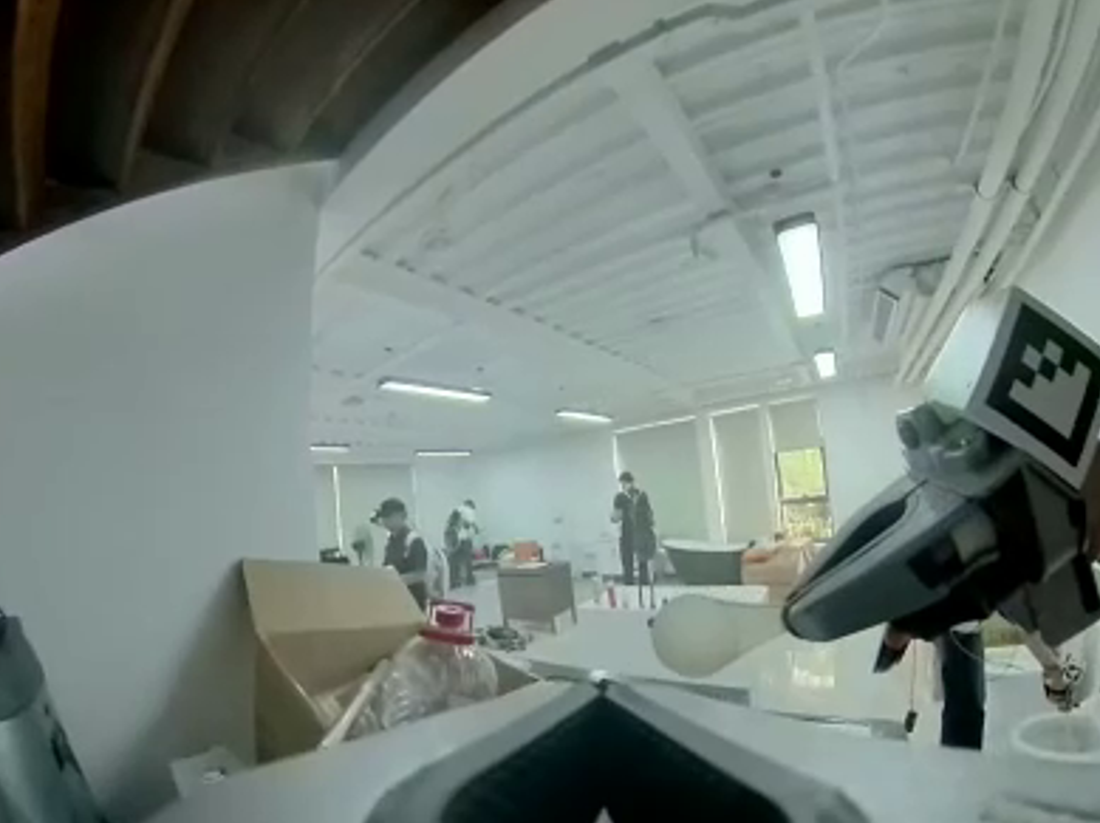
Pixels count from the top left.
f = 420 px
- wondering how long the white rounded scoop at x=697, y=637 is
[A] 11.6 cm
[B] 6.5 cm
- B
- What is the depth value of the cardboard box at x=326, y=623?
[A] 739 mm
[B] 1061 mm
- B
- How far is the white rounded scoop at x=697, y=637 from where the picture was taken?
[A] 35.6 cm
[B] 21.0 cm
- B
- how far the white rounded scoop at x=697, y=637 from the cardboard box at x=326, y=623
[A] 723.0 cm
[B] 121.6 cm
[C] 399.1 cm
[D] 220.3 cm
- B
